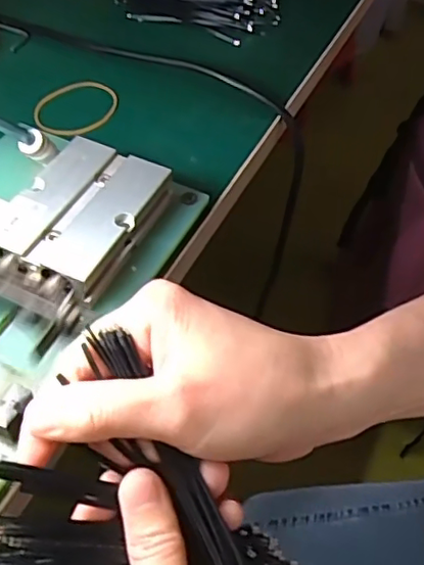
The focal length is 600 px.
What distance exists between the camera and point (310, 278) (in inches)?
43.02

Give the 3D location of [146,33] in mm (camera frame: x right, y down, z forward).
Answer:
(-45, -173, 407)

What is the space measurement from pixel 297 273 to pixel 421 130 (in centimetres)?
43.2

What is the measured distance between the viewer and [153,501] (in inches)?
8.41

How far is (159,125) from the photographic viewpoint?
34.9cm

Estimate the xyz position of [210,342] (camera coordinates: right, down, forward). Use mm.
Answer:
(0, 21, 216)

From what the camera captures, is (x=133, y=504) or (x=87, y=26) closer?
(x=133, y=504)

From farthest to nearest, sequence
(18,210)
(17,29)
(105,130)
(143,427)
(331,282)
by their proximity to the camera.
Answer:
(331,282) > (17,29) > (105,130) > (18,210) > (143,427)

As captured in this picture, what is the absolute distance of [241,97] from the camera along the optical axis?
35.5 cm

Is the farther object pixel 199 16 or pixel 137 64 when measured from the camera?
pixel 199 16

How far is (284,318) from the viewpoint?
110.2 cm

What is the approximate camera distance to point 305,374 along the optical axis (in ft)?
0.71

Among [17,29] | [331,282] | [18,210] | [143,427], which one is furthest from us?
[331,282]

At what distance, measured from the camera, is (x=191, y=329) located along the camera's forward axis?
0.22 metres

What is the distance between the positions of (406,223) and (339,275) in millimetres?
356

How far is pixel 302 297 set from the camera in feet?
3.59

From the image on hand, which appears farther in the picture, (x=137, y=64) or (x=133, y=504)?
(x=137, y=64)

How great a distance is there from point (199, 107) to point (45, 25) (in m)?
0.14

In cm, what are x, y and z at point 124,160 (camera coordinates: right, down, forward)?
(-4.3, -5.9, 29.1)

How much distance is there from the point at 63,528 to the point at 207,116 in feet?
0.76

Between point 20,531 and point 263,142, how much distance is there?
22.4 cm

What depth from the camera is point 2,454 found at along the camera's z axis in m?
0.23

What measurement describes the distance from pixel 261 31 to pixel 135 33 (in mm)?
88
